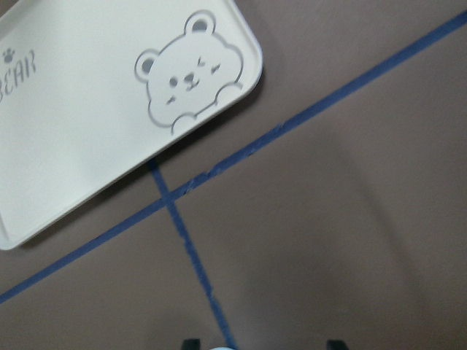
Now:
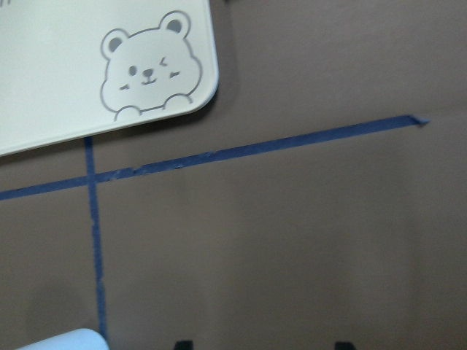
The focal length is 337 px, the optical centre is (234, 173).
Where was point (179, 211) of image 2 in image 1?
[268, 194]
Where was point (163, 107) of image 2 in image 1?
[216, 102]
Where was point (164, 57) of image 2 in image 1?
[200, 58]
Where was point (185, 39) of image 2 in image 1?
[214, 32]
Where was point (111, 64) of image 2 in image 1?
[150, 85]
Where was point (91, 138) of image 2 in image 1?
[154, 160]
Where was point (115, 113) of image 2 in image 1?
[170, 127]
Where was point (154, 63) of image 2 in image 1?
[192, 66]
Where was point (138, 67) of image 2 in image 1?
[177, 77]
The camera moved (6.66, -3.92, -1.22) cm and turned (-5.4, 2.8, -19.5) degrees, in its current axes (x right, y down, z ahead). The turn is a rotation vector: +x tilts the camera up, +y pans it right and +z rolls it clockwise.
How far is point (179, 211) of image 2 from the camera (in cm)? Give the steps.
Match in image 1: (268, 194)
Lens distortion: small
Corrected for the turn = (268, 194) rotated by (5.4, -2.8, 19.5) degrees = (248, 170)
Parallax in x = 248 - 179 = 69 px
Pixels from centre = 248 - 234 = 14 px
Depth = (focal length · move right - pixels from centre · move ahead) / parallax = (337 · 6.66 - 14 · (-1.22)) / 69 = (2244.42 - (-17.08)) / 69 = 2261.5 / 69 = 32.8 cm
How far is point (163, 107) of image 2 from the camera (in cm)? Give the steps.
Match in image 1: (216, 102)
Lens distortion: small
Corrected for the turn = (216, 102) rotated by (5.4, -2.8, 19.5) degrees = (230, 64)
Parallax in x = 230 - 163 = 67 px
Pixels from centre = 230 - 234 = -4 px
Depth = (focal length · move right - pixels from centre · move ahead) / parallax = (337 · 6.66 - (-4) · (-1.22)) / 67 = (2244.42 - 4.88) / 67 = 2239.54 / 67 = 33.4 cm
